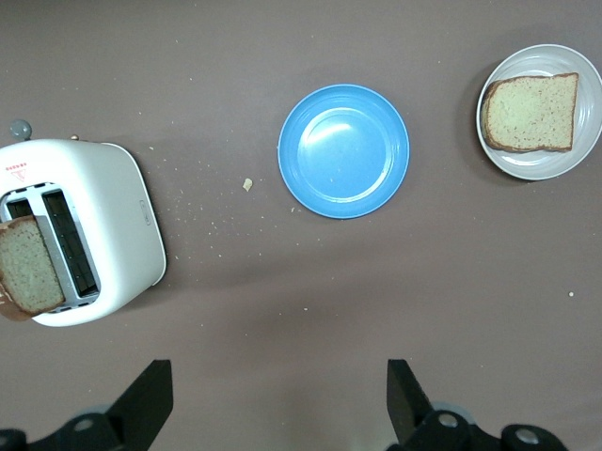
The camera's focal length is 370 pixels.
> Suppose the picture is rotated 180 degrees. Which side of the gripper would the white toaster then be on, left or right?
right
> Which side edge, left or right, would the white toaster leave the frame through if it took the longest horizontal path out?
right
